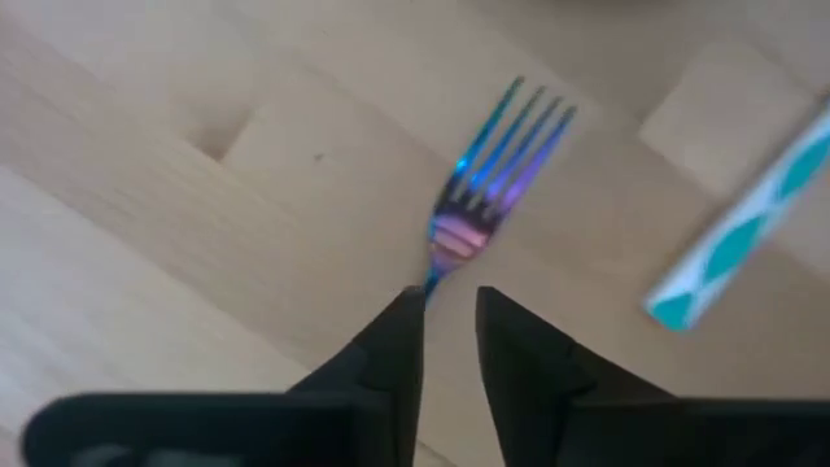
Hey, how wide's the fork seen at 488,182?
roughly 0.9 inches
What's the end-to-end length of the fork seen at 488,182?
roughly 2.7 inches
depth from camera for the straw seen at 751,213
roughly 5.3 inches
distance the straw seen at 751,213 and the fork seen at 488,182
roughly 3.4 inches
